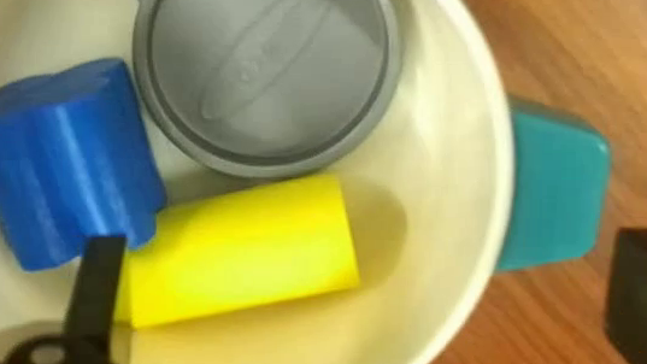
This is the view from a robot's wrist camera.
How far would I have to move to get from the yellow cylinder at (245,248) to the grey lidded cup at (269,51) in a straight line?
roughly 5 cm
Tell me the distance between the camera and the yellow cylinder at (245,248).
roughly 21 cm
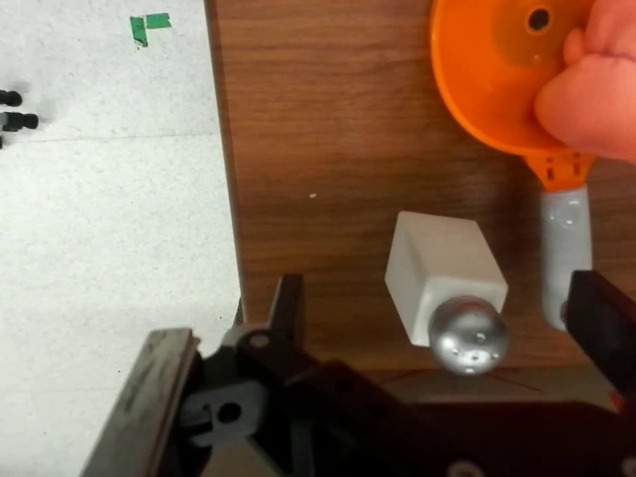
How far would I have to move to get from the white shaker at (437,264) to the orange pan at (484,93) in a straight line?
roughly 7 cm
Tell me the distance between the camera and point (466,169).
roughly 21 cm
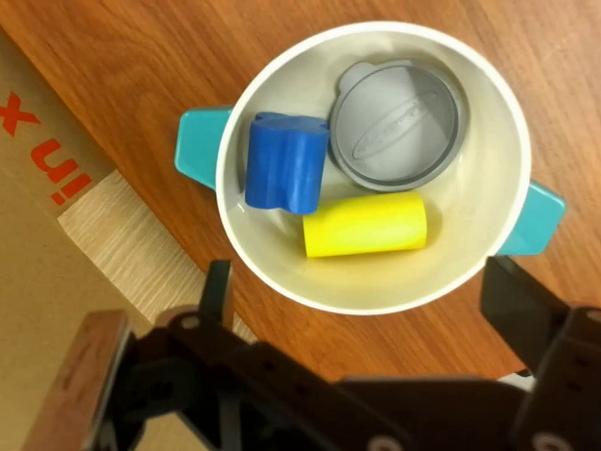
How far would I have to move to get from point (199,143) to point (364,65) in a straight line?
roughly 9 cm
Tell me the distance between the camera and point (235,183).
roughly 22 cm
